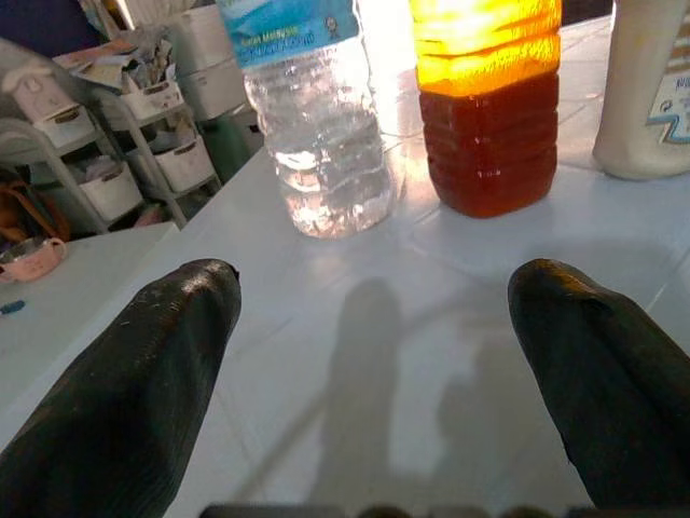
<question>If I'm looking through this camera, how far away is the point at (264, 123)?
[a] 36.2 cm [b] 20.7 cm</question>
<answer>b</answer>
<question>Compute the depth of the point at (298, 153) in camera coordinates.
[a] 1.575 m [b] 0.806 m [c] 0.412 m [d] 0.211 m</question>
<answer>d</answer>
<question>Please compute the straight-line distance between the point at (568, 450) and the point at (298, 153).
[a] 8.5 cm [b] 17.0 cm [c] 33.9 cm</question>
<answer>b</answer>
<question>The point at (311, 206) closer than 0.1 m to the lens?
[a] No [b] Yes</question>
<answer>a</answer>
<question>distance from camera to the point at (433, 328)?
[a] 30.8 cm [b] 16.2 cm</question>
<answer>b</answer>
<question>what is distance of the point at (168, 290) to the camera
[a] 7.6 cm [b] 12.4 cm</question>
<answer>a</answer>
